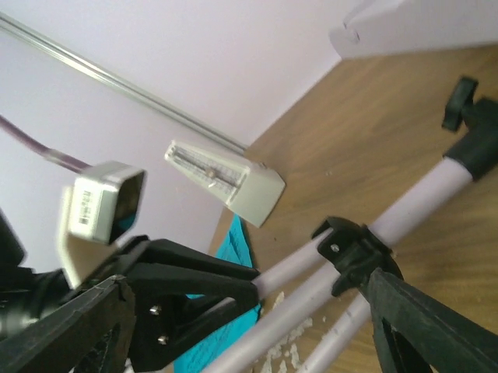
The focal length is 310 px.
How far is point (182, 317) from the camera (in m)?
0.204
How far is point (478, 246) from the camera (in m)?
0.192
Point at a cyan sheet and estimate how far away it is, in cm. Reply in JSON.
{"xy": [234, 249], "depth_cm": 58.8}
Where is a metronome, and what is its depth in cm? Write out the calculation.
Location: (226, 183)
Edge pixels: (177, 140), (274, 205)
Size in the image = √((274 − 177)² + (205 − 140)²) = 117 px
True size ≈ 19.5 cm
Distance from the camera = focal length × true size ÷ size in the image = 310 × 19.5 ÷ 117 = 51.7 cm
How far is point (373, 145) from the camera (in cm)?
34.4
